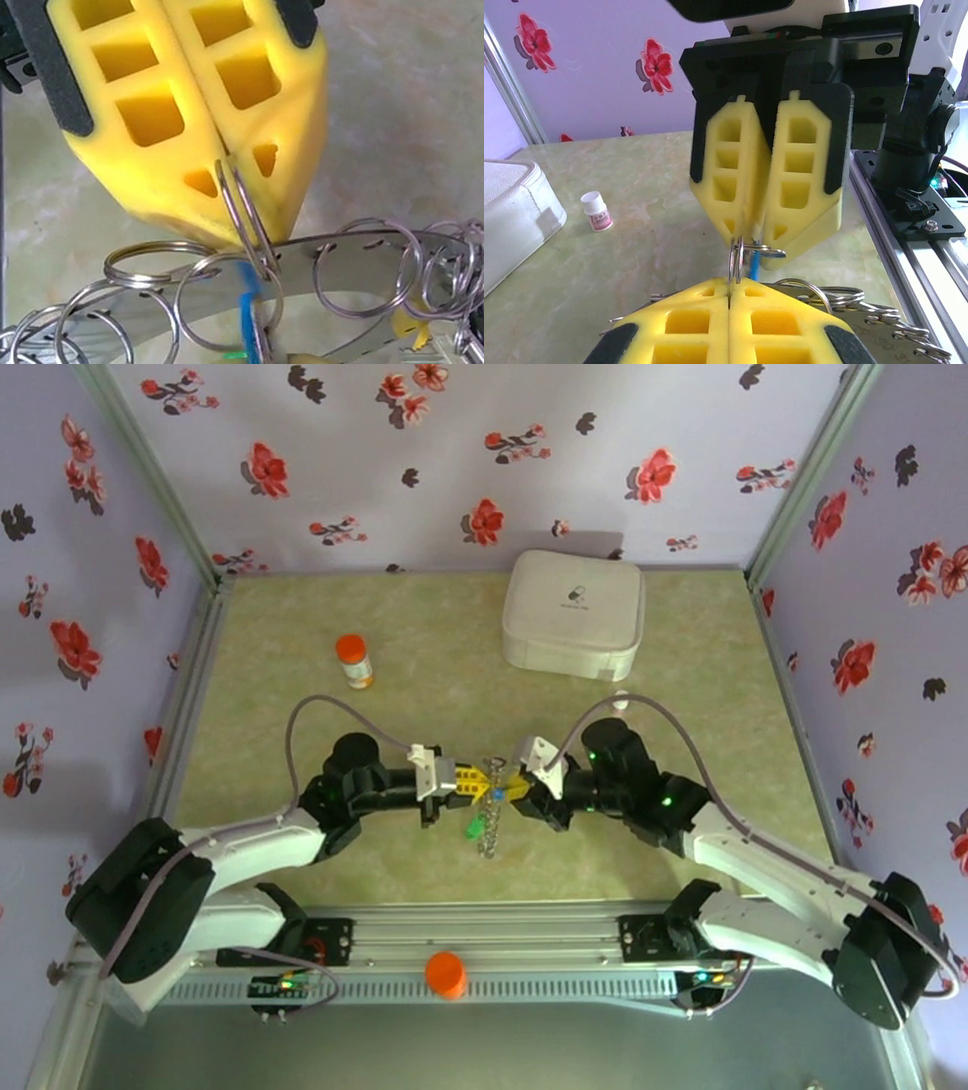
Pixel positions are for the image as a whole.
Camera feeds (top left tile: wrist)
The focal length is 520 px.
Which has the larger depth value, pixel (111, 182) or pixel (479, 44)? -> Pixel (479, 44)
Is pixel (174, 260) further away from the camera than pixel (87, 119)? -> Yes
How far back is pixel (371, 201) relative to pixel (304, 141), as seen by the camera? -> 21.0 cm
How far is pixel (373, 44) from where the picture was taken? -> 38.4 cm
Compute the norm of the vector from pixel (373, 44) to pixel (371, 201). -> 14.0 cm
